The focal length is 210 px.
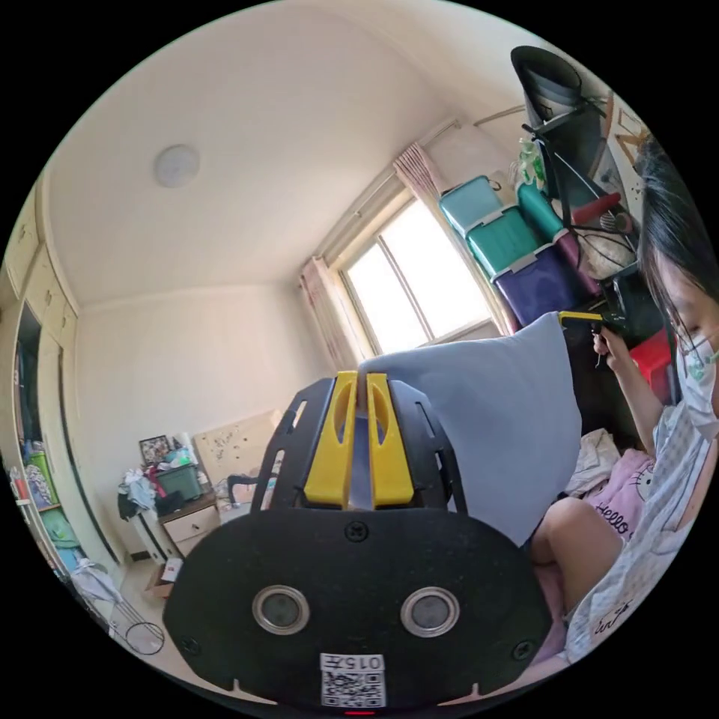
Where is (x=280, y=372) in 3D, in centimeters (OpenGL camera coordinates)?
(-127.7, -8.4, -313.6)

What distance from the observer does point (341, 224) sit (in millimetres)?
2818

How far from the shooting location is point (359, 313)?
10.680ft

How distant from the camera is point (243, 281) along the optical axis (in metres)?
3.137

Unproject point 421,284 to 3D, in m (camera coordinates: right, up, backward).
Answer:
(0.751, 1.046, -2.504)

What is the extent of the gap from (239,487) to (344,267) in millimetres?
3463

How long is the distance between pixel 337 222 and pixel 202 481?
3.989m

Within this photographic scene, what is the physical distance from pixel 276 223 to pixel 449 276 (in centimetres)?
241.9

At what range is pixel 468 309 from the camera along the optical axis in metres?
2.157

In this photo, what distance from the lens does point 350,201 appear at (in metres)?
2.529

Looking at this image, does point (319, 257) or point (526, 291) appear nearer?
point (526, 291)

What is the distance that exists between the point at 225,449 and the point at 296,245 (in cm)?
316.9

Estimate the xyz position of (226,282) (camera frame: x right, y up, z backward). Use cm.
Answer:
(-228.8, 142.0, -294.3)

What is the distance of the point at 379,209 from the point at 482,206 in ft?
5.842

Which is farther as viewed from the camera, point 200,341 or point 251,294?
point 251,294

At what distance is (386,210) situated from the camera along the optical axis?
244.1 cm

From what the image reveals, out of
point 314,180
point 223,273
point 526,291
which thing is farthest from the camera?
point 223,273

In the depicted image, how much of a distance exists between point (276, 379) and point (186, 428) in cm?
149.5

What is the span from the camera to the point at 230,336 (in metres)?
2.802

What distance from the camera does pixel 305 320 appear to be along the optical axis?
3697 millimetres

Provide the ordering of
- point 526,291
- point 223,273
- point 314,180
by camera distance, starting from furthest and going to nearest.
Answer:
point 223,273 > point 314,180 > point 526,291

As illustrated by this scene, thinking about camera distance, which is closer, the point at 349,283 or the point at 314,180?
the point at 314,180

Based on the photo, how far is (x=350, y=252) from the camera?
308.6cm
